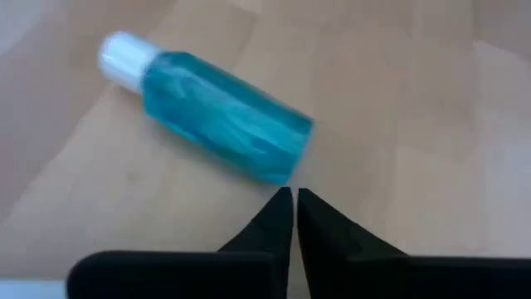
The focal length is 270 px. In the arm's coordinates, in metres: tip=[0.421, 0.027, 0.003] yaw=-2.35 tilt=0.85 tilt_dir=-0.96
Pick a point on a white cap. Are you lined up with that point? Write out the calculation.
White cap: pixel (128, 53)
Spot straight below the gripper: (289, 203)
Offset right in the image ≈ -0.070 m
Offset up in the image ≈ 0.051 m
Image right, in the arm's axes = (cos(yaw), sin(yaw)) = (cos(-2.35), sin(-2.35)) = (-0.703, -0.711)
Image up, in the arm's axes = (-sin(yaw), cos(yaw)) = (0.711, -0.703)
Move = offset right * image right + offset up * image up = -0.070 * (-0.703, -0.711) + 0.051 * (0.711, -0.703) = (0.085, 0.014) m
Goal = tip + move = (0.421, 0.027) + (0.085, 0.014) = (0.506, 0.041) m
Distance to move = sqrt(0.085^2 + 0.014^2) = 0.086 m
Lined up (within 0.02 m)? 0.086 >= 0.02, so no
